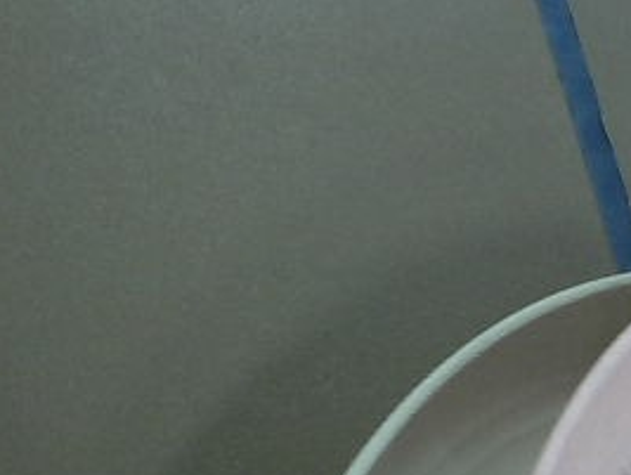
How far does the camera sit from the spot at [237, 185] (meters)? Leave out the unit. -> 0.227
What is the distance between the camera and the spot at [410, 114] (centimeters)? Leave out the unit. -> 24.9
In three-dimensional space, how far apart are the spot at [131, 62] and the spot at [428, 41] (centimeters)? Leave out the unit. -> 7.2
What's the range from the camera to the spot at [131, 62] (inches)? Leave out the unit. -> 9.0
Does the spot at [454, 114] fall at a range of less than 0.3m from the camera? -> Yep
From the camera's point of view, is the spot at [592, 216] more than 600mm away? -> Nope
